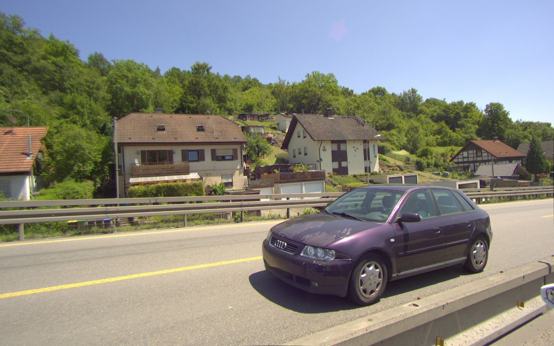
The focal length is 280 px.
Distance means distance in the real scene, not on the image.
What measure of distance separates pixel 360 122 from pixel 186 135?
107ft

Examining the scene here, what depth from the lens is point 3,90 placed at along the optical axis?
45.1 metres

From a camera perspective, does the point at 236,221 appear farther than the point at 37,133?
No

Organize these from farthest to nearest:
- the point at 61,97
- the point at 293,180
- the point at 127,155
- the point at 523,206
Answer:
the point at 61,97, the point at 293,180, the point at 127,155, the point at 523,206

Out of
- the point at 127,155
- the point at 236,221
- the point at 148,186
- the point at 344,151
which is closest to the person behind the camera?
the point at 236,221

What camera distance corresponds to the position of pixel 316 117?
48.4 metres

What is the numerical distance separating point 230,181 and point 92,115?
26804mm

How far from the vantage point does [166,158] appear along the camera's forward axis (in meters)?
28.7

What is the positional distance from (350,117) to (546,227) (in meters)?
44.9

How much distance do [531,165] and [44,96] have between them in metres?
86.1

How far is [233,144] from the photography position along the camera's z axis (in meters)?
31.6

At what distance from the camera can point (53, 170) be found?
88.9 ft

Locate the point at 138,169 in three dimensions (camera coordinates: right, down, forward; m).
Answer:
(-12.99, -0.47, 26.23)

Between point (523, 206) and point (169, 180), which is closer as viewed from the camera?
point (523, 206)

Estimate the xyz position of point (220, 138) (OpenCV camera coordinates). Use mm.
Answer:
(-6342, -3800, 30738)

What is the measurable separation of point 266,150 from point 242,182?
15526 millimetres

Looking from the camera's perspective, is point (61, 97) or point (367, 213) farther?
point (61, 97)

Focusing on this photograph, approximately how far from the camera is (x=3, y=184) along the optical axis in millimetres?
24777

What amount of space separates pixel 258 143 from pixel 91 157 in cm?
2397

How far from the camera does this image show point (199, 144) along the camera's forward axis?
3012cm

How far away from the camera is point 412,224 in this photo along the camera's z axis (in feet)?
12.9

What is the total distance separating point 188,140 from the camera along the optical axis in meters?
29.1

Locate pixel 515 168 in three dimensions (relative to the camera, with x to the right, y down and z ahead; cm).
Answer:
(4442, -121, 5348)
